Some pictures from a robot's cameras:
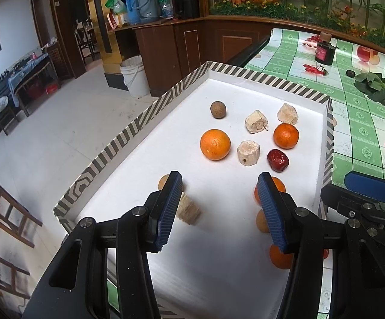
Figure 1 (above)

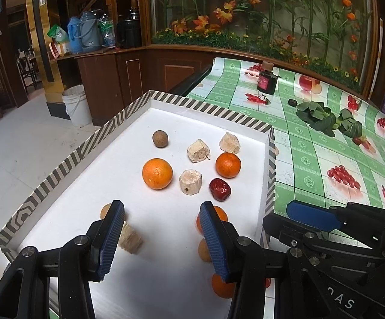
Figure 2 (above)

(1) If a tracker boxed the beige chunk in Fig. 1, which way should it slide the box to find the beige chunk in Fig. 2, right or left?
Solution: left
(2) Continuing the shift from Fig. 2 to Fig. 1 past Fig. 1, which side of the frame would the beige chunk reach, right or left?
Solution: right
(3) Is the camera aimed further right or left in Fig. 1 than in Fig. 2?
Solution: left
